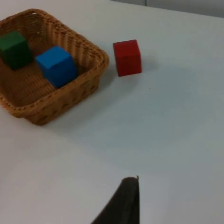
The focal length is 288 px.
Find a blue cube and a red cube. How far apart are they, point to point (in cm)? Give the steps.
Blue cube: at (56, 65), depth: about 52.3 cm
Red cube: at (127, 56), depth: about 55.3 cm
Difference in the image plane: about 12.7 cm
Depth difference = 55.3 - 52.3 = 3.0 cm
Total distance = sqrt(difference in the image plane^2 + depth difference^2) = sqrt(12.7^2 + 3.0^2) = 13.0 cm
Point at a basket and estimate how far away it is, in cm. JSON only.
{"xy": [57, 108], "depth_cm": 50.2}
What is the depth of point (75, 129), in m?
0.50
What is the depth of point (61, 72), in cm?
53.8
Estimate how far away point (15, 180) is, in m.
0.44
